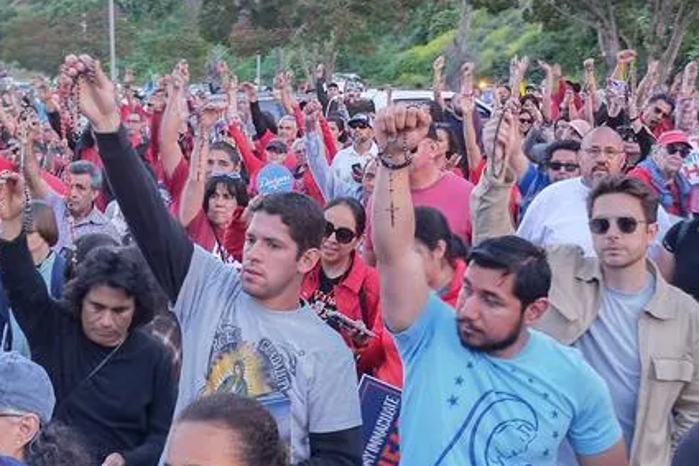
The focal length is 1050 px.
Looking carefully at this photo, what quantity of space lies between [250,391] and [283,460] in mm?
673

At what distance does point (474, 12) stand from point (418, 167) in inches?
1644

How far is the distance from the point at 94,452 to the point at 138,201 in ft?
3.47

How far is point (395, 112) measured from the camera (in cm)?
304

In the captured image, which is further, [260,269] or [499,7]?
[499,7]

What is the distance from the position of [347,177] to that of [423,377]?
15.3ft

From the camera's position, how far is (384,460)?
363cm

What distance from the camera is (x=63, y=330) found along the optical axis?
12.8ft

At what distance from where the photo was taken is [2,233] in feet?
12.4

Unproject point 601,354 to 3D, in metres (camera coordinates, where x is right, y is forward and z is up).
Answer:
(0.86, 3.60, -0.42)

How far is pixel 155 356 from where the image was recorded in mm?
3868

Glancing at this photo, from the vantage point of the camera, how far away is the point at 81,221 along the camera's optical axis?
6.21 metres

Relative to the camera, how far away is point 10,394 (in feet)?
8.41

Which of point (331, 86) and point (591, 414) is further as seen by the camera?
point (331, 86)

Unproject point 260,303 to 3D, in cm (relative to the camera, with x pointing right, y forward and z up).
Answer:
(-27, 321, -21)

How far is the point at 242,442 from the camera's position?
7.56 ft

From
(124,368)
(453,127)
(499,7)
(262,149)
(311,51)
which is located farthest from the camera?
(311,51)

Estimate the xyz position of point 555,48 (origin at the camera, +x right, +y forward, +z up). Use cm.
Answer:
(746, 3787, 669)

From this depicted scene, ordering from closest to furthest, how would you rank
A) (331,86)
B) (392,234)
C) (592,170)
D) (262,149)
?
(392,234)
(592,170)
(262,149)
(331,86)

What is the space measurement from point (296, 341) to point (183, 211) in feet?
4.37

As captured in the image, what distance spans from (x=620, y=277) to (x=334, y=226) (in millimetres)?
1431

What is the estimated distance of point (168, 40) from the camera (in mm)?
50990
